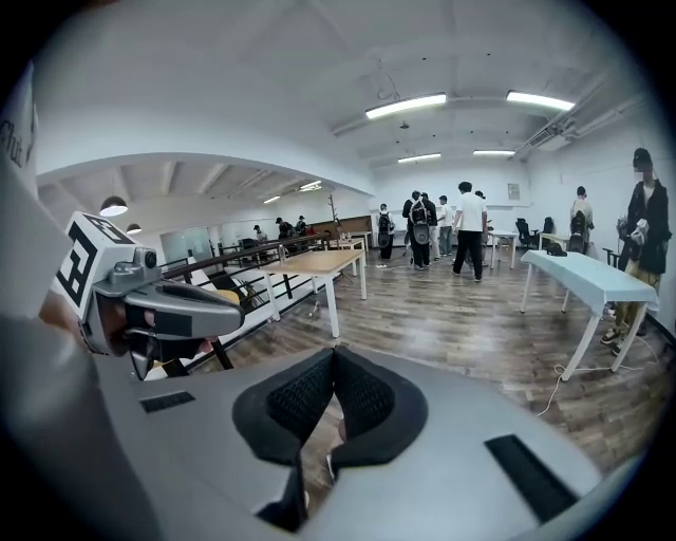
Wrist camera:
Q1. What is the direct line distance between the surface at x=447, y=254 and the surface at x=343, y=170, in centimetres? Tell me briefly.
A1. Going straight from the surface at x=447, y=254 to the surface at x=343, y=170 covers 362.8 centimetres.

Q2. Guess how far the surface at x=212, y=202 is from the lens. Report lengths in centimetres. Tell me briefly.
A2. In this image, the depth of the surface at x=212, y=202 is roughly 545.1 centimetres.

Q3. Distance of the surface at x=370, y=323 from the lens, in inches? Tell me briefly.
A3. Measured from the camera, the surface at x=370, y=323 is 68.7 inches away.

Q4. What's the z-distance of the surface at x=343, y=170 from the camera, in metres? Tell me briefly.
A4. Looking through the camera, the surface at x=343, y=170 is about 3.602 metres away.

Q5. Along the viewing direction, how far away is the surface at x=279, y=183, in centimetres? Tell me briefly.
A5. Seen from the camera, the surface at x=279, y=183 lies at a depth of 555.7 centimetres.

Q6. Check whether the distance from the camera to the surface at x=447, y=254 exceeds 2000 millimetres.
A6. yep

